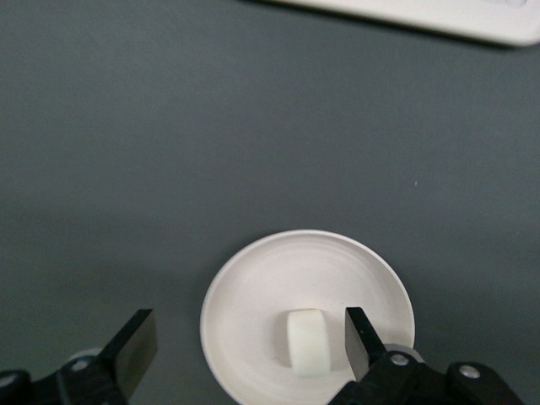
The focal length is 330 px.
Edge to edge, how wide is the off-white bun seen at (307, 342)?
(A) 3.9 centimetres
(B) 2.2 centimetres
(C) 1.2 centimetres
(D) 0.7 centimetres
(A)
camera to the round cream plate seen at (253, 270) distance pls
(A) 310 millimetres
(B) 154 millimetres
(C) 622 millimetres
(A)
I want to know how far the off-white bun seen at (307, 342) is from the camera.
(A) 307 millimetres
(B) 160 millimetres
(A)
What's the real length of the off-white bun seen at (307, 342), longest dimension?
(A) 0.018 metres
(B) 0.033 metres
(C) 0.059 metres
(C)
